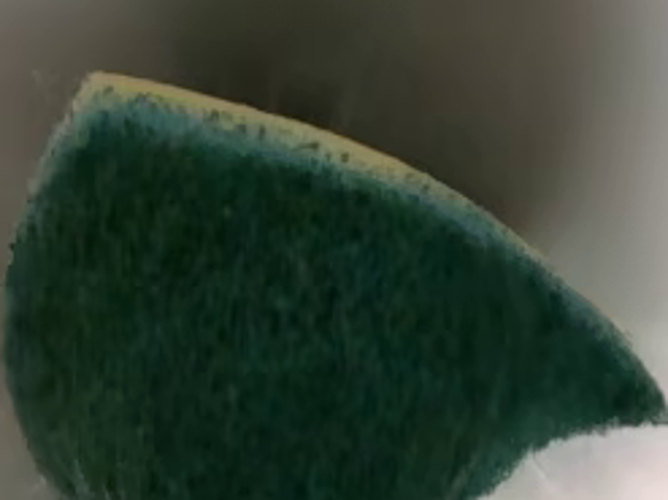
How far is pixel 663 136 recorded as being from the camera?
0.369 ft

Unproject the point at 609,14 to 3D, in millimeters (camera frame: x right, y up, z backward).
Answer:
(32, 27, -109)

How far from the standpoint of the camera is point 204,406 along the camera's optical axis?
0.229 ft

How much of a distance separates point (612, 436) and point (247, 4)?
72mm

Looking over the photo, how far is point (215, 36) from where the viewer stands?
0.102 meters

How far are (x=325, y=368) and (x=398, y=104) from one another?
45 mm

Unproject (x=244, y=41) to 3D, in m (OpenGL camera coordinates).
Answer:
(-0.010, 0.023, -0.102)

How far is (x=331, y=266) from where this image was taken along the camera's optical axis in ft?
0.234

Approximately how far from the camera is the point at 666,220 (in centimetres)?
11.4

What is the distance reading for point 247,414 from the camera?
2.75 inches

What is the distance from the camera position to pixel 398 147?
0.107m

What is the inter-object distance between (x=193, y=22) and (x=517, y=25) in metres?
0.038

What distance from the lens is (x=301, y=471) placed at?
7.1cm

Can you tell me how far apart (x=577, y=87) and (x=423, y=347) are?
50 mm

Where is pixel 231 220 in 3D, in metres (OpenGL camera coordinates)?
(-0.008, 0.002, -0.070)

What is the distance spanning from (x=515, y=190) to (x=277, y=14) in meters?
0.035

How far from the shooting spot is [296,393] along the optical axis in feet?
0.231
